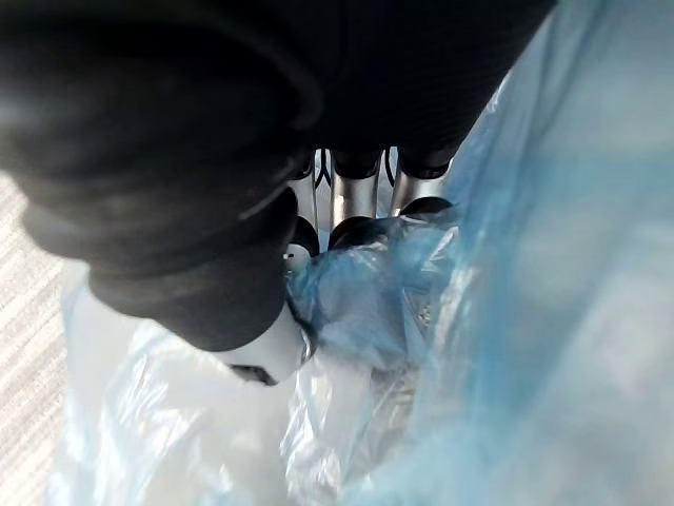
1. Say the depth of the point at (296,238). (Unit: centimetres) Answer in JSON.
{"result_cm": 12.2}
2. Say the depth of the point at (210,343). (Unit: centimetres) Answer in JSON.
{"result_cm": 8.5}
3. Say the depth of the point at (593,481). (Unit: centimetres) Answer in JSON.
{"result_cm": 17.5}
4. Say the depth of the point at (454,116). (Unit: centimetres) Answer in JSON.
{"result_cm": 8.1}
